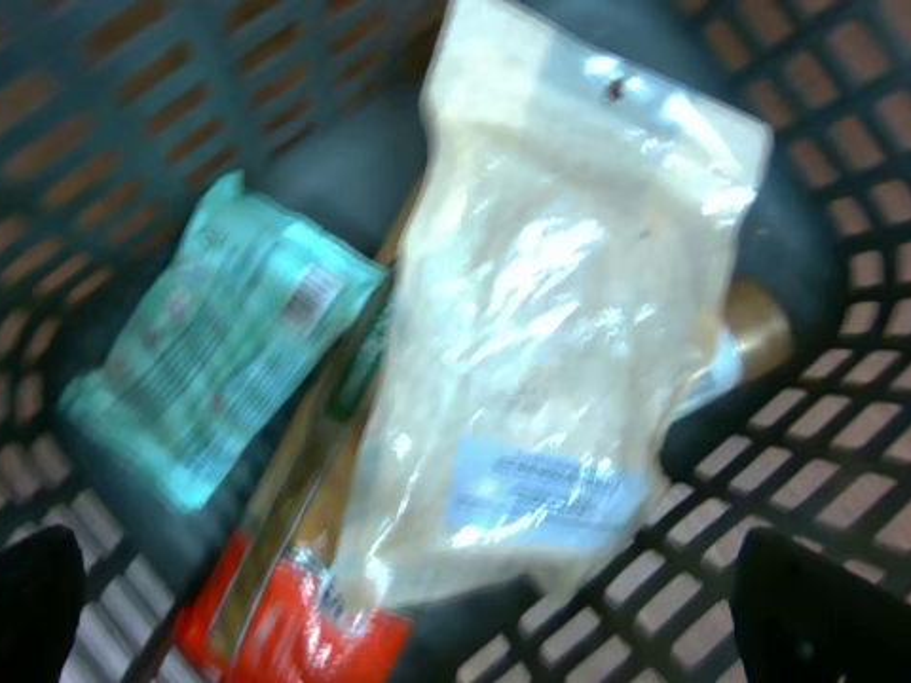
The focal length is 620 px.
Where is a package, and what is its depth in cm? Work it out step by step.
Pixel: (596, 171)
Endpoints: (509, 576), (608, 55)
Size in pixels = √((608 − 509)² + (576 − 55)²) = 530 px
True size ≈ 20.8 cm
Distance from the camera = focal length × true size / size in pixels = 620 × 20.8 / 530 = 24.3 cm
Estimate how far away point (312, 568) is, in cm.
24.1
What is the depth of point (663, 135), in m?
0.248
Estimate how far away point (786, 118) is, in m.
0.295
